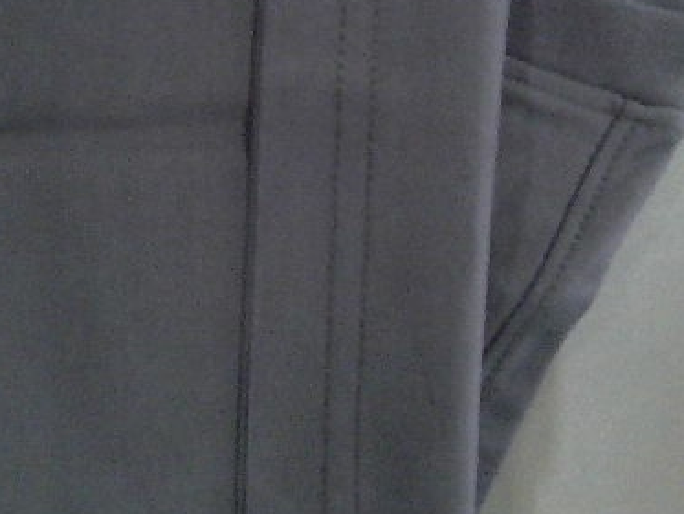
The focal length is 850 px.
(1) camera to the point at (160, 371) distance pls
No need to be exact.
Solution: Roughly 154 mm
(2) Could you check if the point at (330, 364) is closer to the camera than 80 mm? Reply YES or NO.
Solution: NO
(3) How far is the point at (57, 437) from me, looking through this camera? No need to be exact.
Solution: Roughly 151 mm
